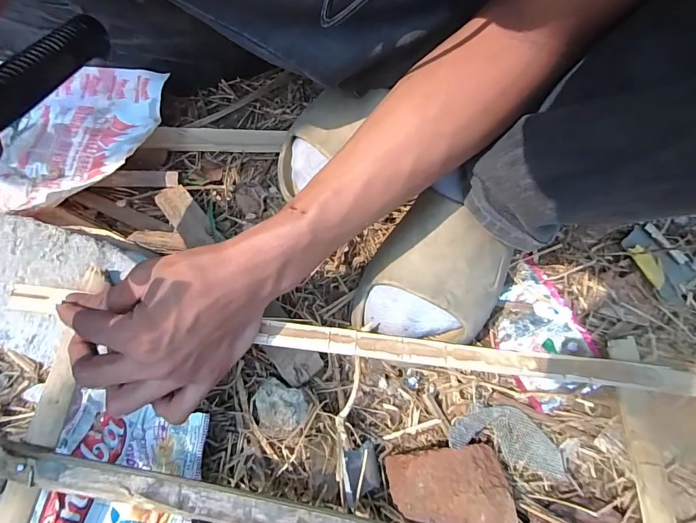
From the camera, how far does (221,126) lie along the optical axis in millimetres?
457

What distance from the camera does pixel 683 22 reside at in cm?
17.4

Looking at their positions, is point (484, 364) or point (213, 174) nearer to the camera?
point (484, 364)

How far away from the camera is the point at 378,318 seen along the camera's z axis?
344 mm

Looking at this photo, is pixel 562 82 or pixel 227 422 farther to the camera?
pixel 227 422

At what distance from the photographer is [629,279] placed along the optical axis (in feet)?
1.20

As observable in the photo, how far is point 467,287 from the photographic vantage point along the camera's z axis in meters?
0.34

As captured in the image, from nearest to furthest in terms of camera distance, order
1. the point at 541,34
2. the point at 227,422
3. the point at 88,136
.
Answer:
1. the point at 541,34
2. the point at 227,422
3. the point at 88,136

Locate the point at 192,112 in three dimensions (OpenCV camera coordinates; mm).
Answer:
(-191, -182, 461)

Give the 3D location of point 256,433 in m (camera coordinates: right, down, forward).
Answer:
(-0.075, 0.138, 0.324)

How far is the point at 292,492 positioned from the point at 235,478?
1.79 inches

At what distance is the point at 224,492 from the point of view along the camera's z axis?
0.26m

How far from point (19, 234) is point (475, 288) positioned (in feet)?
1.24

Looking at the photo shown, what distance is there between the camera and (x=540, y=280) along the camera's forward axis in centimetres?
38.3

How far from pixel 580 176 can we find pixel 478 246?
0.13 meters

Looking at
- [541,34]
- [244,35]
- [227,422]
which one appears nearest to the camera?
[541,34]

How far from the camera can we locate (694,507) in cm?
32.0

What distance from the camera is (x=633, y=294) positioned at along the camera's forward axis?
0.36 meters

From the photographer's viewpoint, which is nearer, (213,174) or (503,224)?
(503,224)

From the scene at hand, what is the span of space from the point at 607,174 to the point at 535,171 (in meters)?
0.04

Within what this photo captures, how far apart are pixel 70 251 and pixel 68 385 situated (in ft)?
0.35

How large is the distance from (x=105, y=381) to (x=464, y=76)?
11.40 inches

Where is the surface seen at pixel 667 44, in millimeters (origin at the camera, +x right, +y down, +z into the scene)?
(136, -94, 177)
